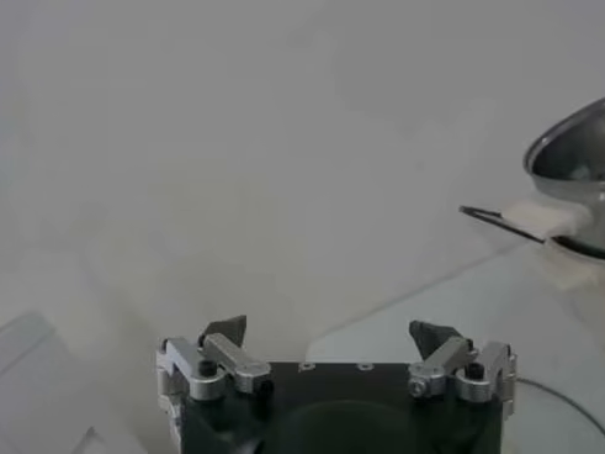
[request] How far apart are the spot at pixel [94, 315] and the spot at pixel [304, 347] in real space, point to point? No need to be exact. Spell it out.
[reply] Thirty-nine centimetres.
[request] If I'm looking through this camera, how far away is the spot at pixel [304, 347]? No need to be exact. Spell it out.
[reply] Seventy-seven centimetres.
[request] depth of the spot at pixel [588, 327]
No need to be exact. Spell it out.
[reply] Forty-six centimetres.
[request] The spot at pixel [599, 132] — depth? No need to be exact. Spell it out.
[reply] Forty-seven centimetres.
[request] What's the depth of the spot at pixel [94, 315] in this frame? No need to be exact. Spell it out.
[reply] Seventy-four centimetres.
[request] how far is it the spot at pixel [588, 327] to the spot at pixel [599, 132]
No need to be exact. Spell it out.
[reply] Twenty-three centimetres.
